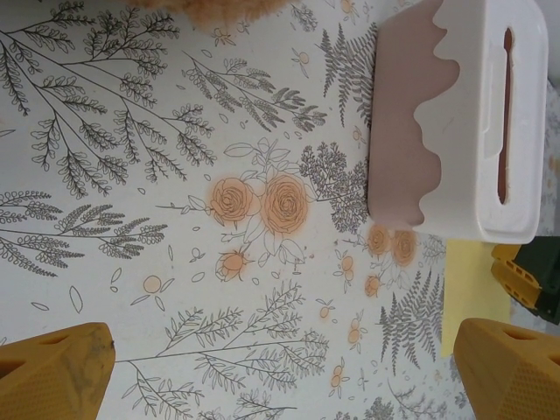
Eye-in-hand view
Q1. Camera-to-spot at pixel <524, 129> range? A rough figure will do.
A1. Roughly 11 inches.

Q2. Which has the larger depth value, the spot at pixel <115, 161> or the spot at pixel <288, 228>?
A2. I'd go with the spot at pixel <288, 228>.

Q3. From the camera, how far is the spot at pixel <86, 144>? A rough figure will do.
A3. It's 6 inches away.

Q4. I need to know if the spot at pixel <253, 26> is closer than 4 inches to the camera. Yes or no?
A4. no

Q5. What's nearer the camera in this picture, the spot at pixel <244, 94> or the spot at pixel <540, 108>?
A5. The spot at pixel <244, 94> sits closer.

